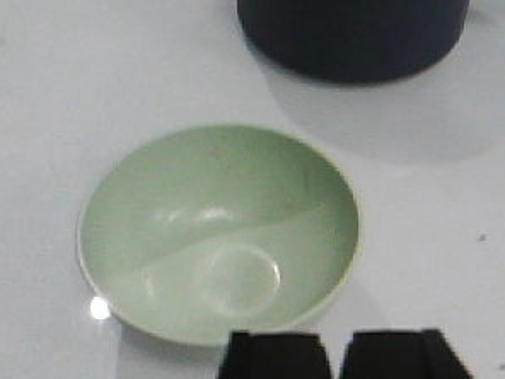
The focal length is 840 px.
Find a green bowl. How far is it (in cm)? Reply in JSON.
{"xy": [220, 229], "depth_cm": 47.1}
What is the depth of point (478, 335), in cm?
43.3
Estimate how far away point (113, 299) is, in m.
0.42
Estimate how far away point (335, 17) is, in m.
0.51
